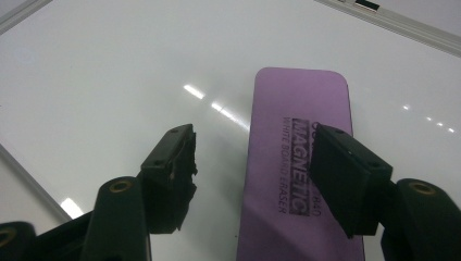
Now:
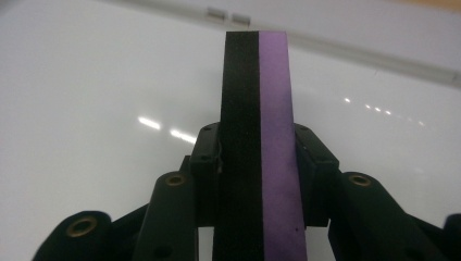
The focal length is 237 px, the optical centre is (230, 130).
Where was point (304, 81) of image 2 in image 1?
[439, 90]
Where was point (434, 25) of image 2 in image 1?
out of view
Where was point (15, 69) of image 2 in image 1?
[124, 23]
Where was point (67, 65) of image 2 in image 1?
[173, 27]
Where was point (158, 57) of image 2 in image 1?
[267, 33]
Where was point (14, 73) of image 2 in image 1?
[123, 27]
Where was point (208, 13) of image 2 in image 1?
out of view
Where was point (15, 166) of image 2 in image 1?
[122, 122]
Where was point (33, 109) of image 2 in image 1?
[138, 67]
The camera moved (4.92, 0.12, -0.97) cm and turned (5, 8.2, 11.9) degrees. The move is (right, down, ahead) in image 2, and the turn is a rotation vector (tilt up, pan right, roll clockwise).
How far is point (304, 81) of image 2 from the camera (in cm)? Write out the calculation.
In image 1: (439, 90)
Lens distortion: small
Without the rotation = (439, 90) rotated by (-5, -8.2, -11.9) degrees = (374, 80)
Shift in x = 374 - 304 = 70 px
Pixels from centre = 374 - 230 = 144 px
Depth = (focal length × move right - pixels from centre × move ahead) / shift = (237 × 4.92 - 144 × (-0.97)) / 70 = (1166.04 - (-139.68)) / 70 = 1305.72 / 70 = 18.7 cm
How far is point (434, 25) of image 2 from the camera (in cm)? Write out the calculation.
In image 1: out of view, so can't triangulate
Depth by eye ≈ 23.0 cm
